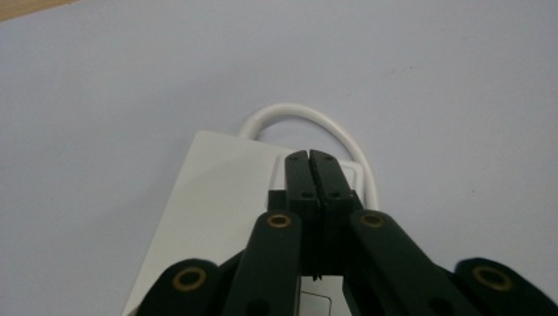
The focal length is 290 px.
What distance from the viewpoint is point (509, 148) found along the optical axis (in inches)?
6.73

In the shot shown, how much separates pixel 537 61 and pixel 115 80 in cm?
29.4

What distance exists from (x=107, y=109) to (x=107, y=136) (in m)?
0.02

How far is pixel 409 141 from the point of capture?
6.69 inches

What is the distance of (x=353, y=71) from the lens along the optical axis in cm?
19.3

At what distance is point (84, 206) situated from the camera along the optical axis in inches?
5.67

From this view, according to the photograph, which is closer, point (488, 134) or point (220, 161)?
point (220, 161)

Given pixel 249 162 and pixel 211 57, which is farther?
pixel 211 57

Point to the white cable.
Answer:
(309, 117)

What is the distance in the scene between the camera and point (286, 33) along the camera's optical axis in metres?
0.21

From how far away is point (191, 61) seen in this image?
191 millimetres

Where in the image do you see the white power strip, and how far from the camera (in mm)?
(217, 198), 124 mm

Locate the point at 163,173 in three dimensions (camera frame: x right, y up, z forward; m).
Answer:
(-0.062, -0.008, 0.154)

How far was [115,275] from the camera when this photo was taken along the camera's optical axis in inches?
5.13

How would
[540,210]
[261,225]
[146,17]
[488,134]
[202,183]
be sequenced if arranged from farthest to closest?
1. [146,17]
2. [488,134]
3. [540,210]
4. [202,183]
5. [261,225]

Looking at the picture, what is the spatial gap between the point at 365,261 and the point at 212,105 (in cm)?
13.9

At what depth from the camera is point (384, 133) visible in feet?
0.56

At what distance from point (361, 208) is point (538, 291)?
0.128ft

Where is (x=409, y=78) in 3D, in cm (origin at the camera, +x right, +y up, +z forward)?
(9.0, 5.4, 19.3)
